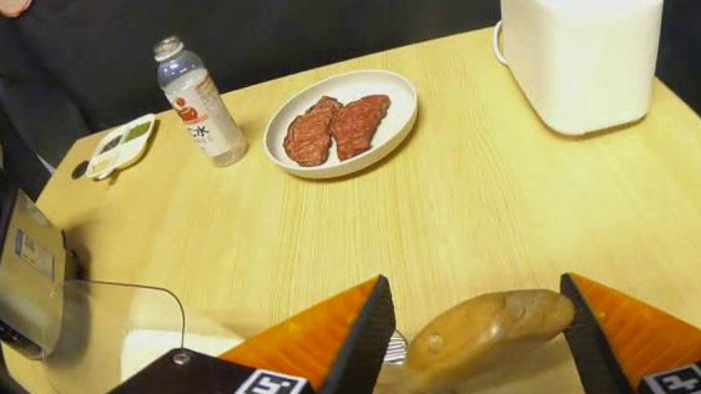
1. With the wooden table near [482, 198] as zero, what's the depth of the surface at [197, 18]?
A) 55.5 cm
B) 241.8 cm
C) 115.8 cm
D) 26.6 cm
D)
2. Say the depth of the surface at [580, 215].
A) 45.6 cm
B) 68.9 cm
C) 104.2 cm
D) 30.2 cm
D)
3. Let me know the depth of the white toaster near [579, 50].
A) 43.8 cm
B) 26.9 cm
B)
